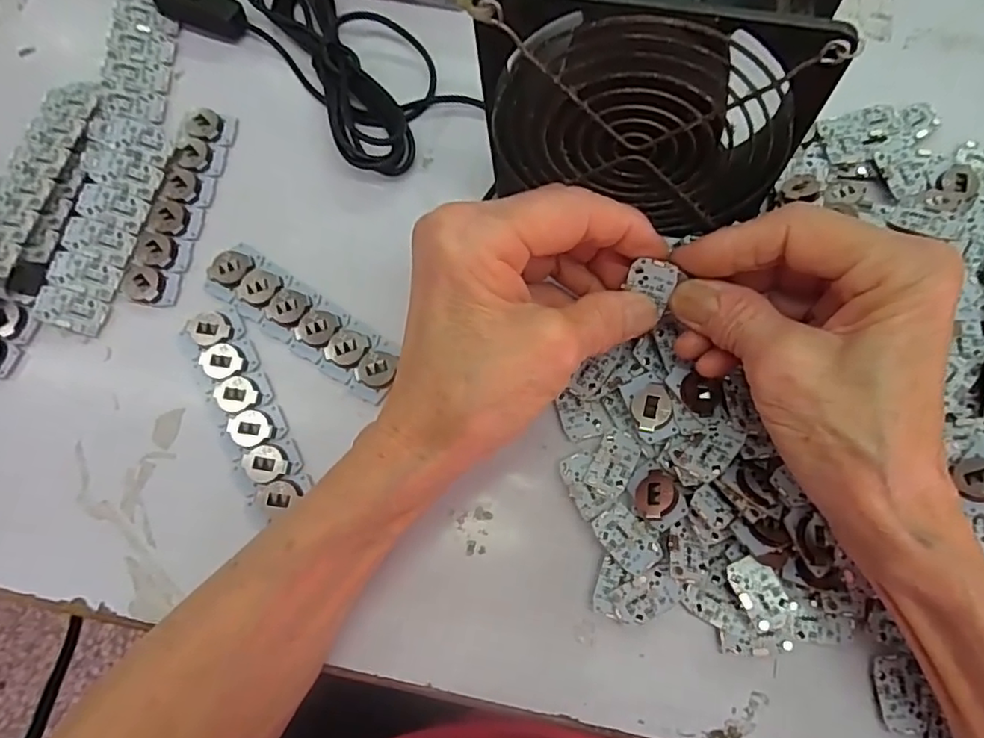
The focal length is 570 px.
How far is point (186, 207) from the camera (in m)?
0.281
